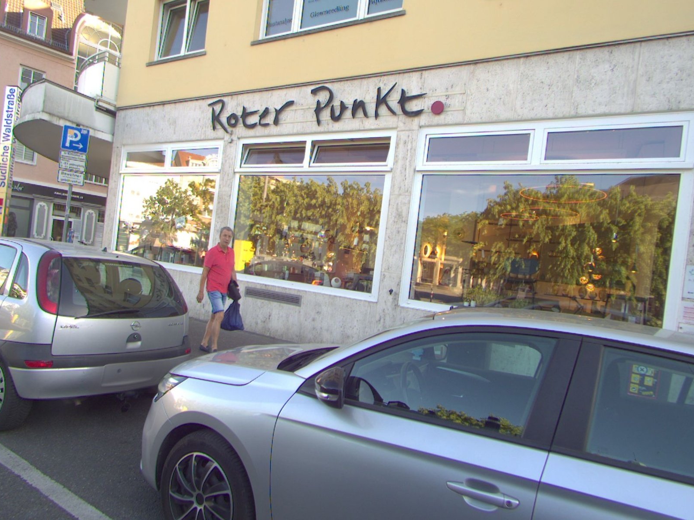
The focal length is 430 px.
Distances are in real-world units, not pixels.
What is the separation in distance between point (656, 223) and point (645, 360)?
783 cm

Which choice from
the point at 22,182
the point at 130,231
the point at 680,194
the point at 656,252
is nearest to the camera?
the point at 680,194

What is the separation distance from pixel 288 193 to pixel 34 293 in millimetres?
14195

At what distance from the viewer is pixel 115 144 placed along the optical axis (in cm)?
994

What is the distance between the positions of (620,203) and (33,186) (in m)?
27.1

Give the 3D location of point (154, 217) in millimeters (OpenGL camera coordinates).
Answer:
(-4968, 1046, -10800)

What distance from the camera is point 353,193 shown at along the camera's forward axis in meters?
11.9

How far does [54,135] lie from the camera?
32.9ft

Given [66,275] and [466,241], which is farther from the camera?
[466,241]

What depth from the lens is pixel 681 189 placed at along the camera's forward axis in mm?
6202

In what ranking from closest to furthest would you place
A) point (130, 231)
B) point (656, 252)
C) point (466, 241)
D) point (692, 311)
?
point (692, 311) < point (656, 252) < point (130, 231) < point (466, 241)

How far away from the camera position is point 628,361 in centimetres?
162

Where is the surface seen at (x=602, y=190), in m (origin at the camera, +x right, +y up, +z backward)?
(3.69, 0.96, -6.45)

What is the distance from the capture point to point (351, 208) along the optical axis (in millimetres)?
12378

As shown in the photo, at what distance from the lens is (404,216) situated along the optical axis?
21.4 feet

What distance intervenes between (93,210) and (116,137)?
1786 cm

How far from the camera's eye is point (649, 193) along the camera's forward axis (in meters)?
8.79

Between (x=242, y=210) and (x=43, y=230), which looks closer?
(x=242, y=210)

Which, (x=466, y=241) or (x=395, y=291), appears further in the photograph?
(x=466, y=241)

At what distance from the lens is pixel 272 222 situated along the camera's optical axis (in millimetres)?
19853

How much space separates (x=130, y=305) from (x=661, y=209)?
8.29 metres

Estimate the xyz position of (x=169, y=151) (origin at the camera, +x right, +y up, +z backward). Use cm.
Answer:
(-385, 226, -912)

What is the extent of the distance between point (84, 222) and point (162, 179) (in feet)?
57.5
